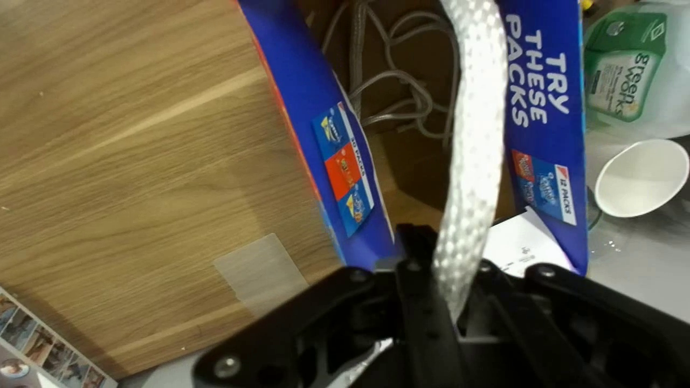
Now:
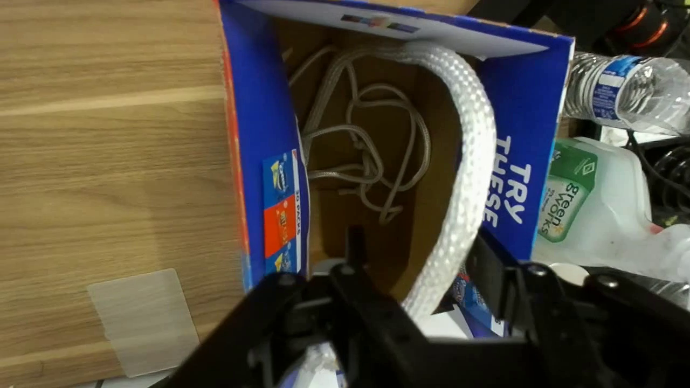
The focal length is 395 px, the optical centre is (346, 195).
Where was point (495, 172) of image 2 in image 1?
[533, 70]
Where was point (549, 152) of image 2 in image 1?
[578, 37]
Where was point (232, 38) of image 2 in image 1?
[256, 25]
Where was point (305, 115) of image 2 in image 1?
[347, 69]
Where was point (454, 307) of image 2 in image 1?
[526, 209]
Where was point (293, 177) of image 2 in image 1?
[345, 127]
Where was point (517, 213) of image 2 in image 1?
[563, 104]
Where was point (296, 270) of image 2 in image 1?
[370, 207]
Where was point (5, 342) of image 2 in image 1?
[169, 316]
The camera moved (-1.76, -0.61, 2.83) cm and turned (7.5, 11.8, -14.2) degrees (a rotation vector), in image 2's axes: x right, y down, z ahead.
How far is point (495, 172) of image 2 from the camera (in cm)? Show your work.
In image 1: (533, 70)
Lens distortion: small
With the camera's turn undone = (533, 70) rotated by (-7.5, -11.8, 14.2) degrees = (454, 167)
Disparity in x = 454 - 495 = -41 px
Pixels from centre = 454 - 346 = 108 px
Depth = (focal length * move right - pixels from centre * move ahead) / disparity = (395 * (-1.76) - 108 * 2.83) / (-41) = (-695.2 - 305.64) / (-41) = -1000.84 / (-41) = 24.4 cm
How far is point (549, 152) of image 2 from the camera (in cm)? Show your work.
In image 1: (578, 37)
Lens distortion: small
With the camera's turn undone = (578, 37) rotated by (-7.5, -11.8, 14.2) degrees = (495, 150)
Disparity in x = 495 - 549 = -54 px
Pixels from centre = 495 - 346 = 149 px
Depth = (focal length * move right - pixels from centre * move ahead) / disparity = (395 * (-1.76) - 149 * 2.83) / (-54) = (-695.2 - 421.67) / (-54) = -1116.87 / (-54) = 20.7 cm
